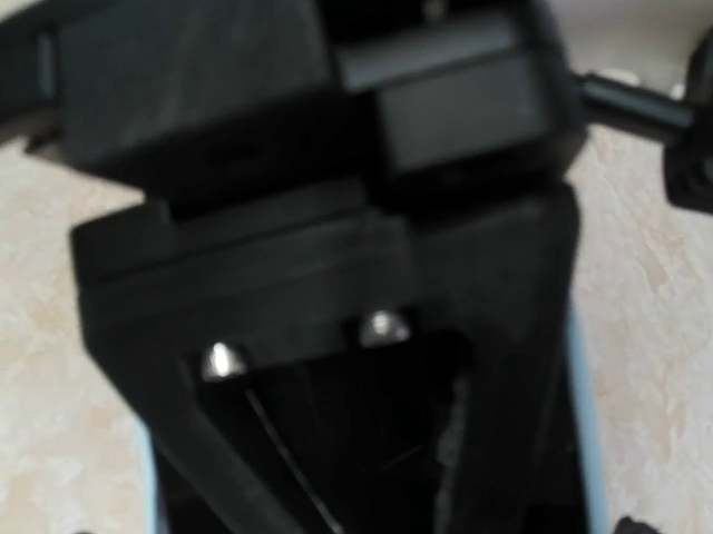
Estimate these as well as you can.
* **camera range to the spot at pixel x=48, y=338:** 228 mm
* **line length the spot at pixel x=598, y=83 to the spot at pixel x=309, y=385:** 63 mm
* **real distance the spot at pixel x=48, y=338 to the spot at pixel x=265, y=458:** 191 mm
